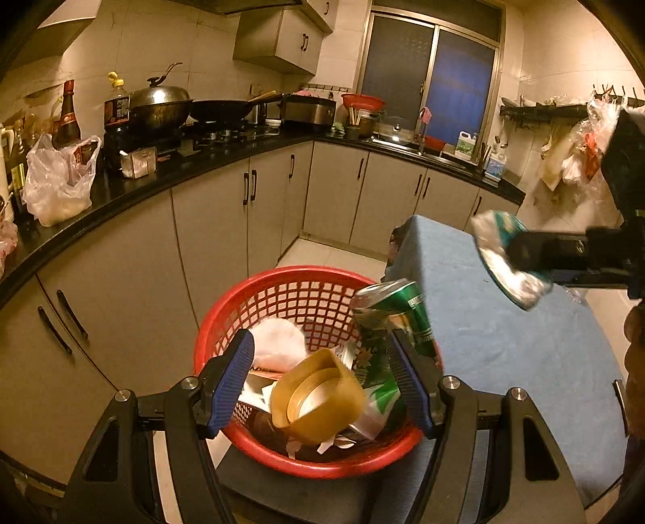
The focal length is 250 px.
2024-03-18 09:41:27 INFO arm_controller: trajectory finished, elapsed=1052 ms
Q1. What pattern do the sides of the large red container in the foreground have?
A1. A grid of small holes

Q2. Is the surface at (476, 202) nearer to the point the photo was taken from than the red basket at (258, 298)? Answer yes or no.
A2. no

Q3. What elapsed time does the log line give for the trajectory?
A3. The log line gives an elapsed time of 1052 ms.

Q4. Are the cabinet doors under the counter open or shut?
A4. Shut

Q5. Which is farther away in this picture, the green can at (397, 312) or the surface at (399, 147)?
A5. the surface at (399, 147)

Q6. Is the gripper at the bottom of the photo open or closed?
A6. The gripper is open, with a wide gap between its two jaws.

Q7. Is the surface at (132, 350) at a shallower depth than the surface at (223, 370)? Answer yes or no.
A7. no

